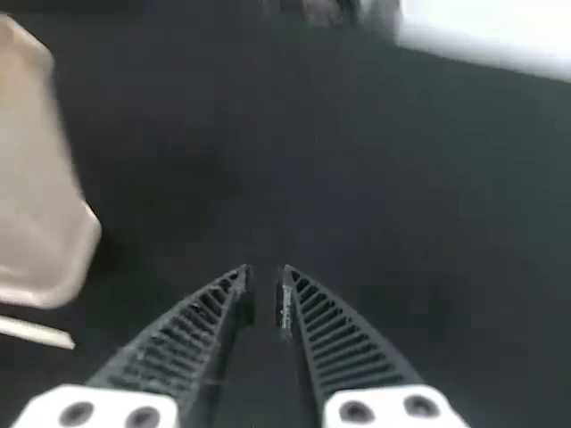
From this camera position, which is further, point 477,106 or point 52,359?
point 477,106

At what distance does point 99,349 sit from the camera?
236 millimetres

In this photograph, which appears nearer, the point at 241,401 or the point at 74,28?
the point at 241,401

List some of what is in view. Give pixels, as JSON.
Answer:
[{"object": "basket", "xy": [36, 187]}]

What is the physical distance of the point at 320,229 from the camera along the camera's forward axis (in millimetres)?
300

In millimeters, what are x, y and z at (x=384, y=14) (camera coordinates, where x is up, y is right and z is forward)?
(201, 107, 420)

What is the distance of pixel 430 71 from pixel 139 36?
10.68 inches

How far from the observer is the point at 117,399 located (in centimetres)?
7.3

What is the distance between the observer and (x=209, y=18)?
0.36 m

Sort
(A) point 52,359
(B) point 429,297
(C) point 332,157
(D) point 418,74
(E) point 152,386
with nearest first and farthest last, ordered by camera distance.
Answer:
(E) point 152,386, (A) point 52,359, (B) point 429,297, (C) point 332,157, (D) point 418,74

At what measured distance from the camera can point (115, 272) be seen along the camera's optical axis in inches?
10.06

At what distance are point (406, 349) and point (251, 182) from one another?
16.1cm

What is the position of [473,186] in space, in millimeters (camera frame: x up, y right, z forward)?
(19, 166, 352)

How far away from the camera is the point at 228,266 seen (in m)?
0.27

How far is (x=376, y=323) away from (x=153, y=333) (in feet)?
0.71

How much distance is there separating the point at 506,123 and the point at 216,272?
31.5cm

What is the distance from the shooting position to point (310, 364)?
0.09 meters

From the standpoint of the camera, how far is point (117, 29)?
334 millimetres
